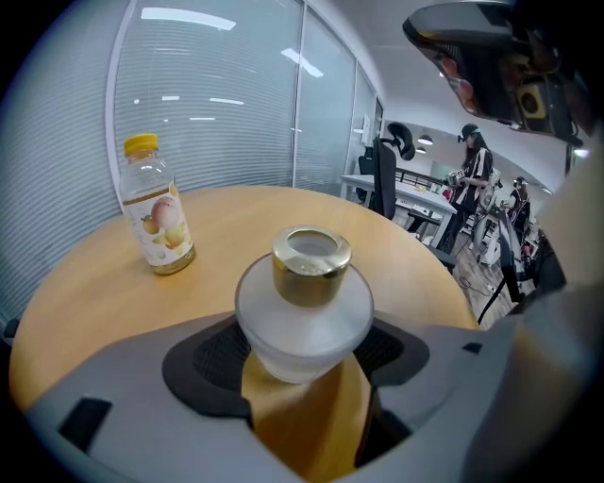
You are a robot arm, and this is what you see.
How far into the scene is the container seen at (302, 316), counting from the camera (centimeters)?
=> 4.9 centimeters
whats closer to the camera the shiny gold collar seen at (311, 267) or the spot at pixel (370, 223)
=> the shiny gold collar seen at (311, 267)
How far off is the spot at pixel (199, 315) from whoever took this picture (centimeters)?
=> 11.3 centimeters
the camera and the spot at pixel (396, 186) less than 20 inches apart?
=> no
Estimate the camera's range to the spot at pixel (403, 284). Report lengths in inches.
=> 6.4 inches
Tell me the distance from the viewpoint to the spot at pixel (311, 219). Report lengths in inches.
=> 12.7 inches
